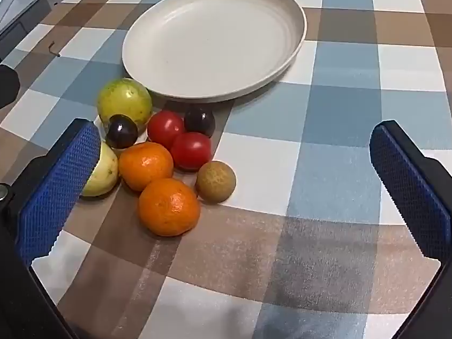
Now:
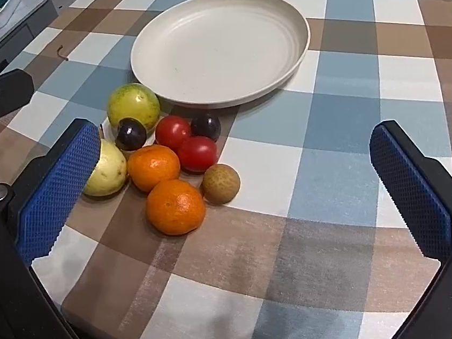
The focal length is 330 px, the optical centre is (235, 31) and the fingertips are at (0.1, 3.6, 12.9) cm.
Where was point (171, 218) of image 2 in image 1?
[163, 219]
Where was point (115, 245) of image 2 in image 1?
[108, 247]
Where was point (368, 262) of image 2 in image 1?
[371, 261]
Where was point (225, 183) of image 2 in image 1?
[219, 181]
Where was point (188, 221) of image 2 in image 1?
[181, 222]
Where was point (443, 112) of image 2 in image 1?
[446, 102]
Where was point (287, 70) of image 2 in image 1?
[284, 62]
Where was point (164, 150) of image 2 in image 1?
[156, 148]
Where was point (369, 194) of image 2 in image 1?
[370, 190]
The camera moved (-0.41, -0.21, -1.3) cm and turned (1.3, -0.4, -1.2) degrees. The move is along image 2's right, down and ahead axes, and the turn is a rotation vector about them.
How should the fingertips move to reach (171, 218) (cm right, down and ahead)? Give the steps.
In image 1: (163, 219)
Lens distortion: significant, but it mostly cancels in the depth
With the camera's turn undone = (163, 219) rotated by (-1.3, 0.4, 1.2) degrees = (160, 227)
Shift in x = 160 − 171 = -11 px
Pixels from centre = 160 − 235 = -75 px
Depth = (focal length × move right − pixels from centre × move ahead) / shift = (330 × (-0.41) − (-75) × (-1.3)) / (-11) = (-135.3 − 97.5) / (-11) = -232.8 / (-11) = 21.2 cm
Right of the camera ≈ -4.7 cm
Down from the camera ≈ 13.8 cm
From the fingertips = (right, down, depth) − fingertips = (-4.7, 13.8, 21.2) − (0.1, 3.6, 12.9) = (-4.8, 10.2, 8.3) cm
Between the fingers? no
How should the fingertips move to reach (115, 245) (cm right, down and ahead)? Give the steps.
In image 1: (108, 247)
Lens distortion: too large to triangulate
Depth ≈ 21.7 cm
Right of the camera ≈ -9.9 cm
Down from the camera ≈ 17.7 cm
From the fingertips = (right, down, depth) − fingertips = (-9.9, 17.7, 21.7) − (0.1, 3.6, 12.9) = (-10.0, 14.1, 8.8) cm
Between the fingers? no
